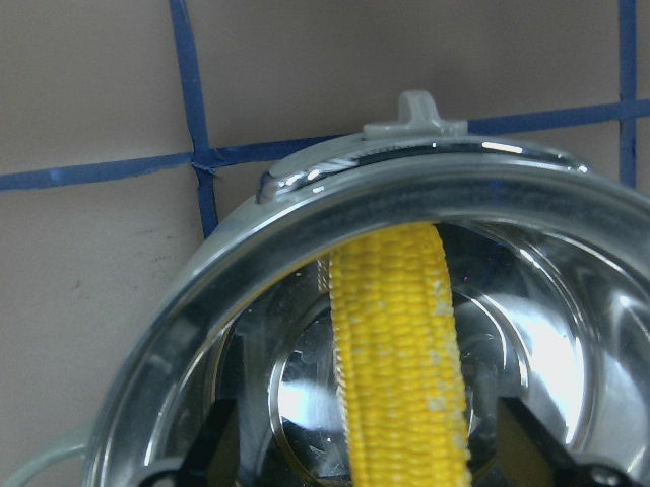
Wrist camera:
Operator: how far r the fingers from the corn
Answer in centimetres.
Robot: roughly 3.6 centimeters
